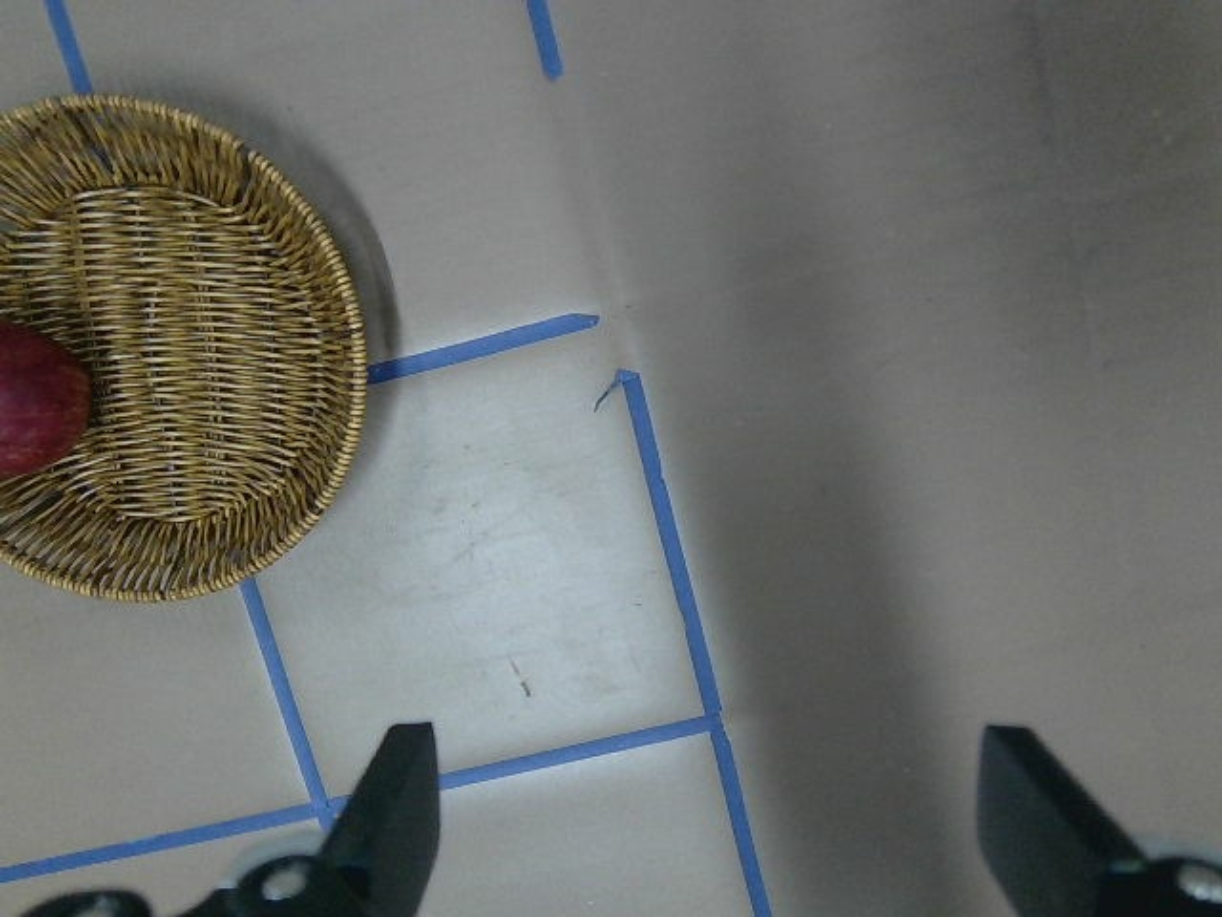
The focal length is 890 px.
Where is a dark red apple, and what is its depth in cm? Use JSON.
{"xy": [44, 383], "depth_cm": 43.3}
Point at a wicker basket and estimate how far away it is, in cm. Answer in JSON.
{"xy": [163, 253], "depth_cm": 46.2}
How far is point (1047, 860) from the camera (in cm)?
11.7
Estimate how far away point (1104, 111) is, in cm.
43.8
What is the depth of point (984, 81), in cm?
43.7
